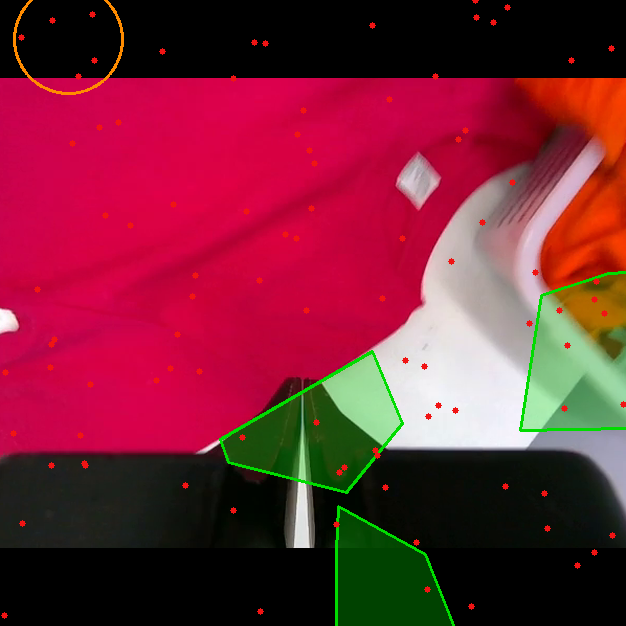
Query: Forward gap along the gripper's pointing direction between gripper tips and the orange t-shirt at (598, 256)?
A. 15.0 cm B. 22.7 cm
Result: A
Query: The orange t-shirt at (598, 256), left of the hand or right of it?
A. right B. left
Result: A
